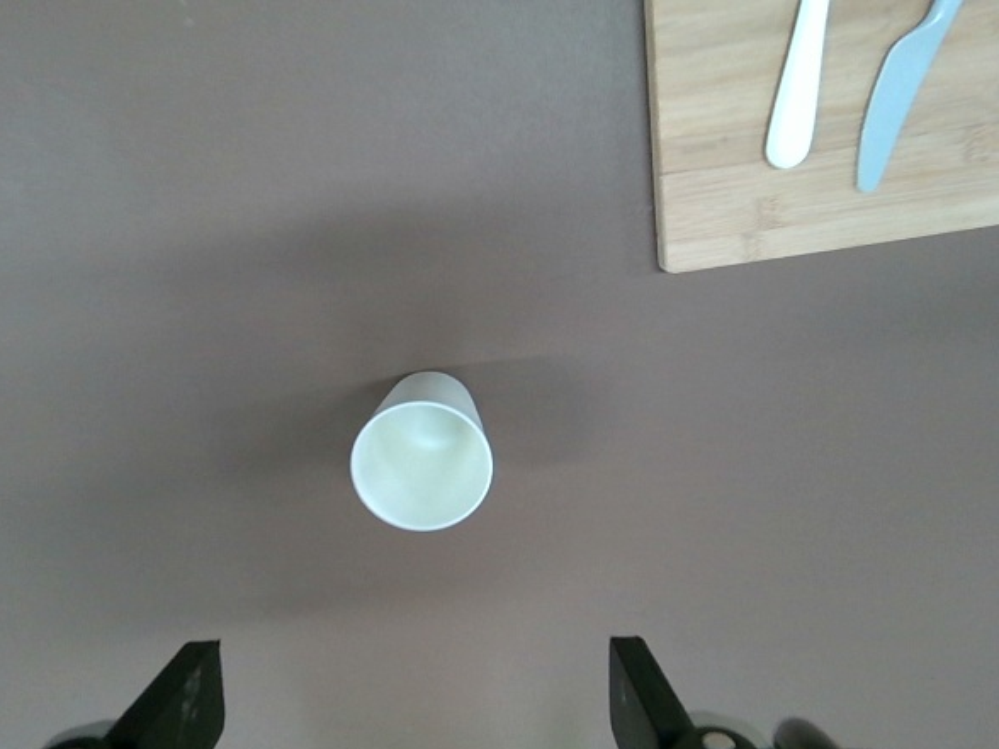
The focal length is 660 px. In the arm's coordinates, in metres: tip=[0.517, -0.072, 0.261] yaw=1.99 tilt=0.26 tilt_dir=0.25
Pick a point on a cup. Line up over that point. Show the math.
Cup: at (423, 457)
Spot straight below the gripper: (455, 352)
Error right in the picture ~ -0.020 m
Error up in the picture ~ -0.065 m
Picture right, in the arm's axes = (cos(yaw), sin(yaw)) = (cos(1.99), sin(1.99)) = (-0.407, 0.913)
Picture up, in the arm's axes = (-sin(yaw), cos(yaw)) = (-0.913, -0.407)
Move = error right * picture right + error up * picture up = -0.020 * (-0.407, 0.913) + (-0.065) * (-0.913, -0.407) = (0.067, 0.008) m
Target = tip + move = (0.517, -0.072) + (0.067, 0.008) = (0.584, -0.064) m
Length of the move = sqrt(0.067**2 + 0.008**2) = 0.067 m
Lined up to begin with (within 0.02 m)? 0.067 >= 0.02, so no
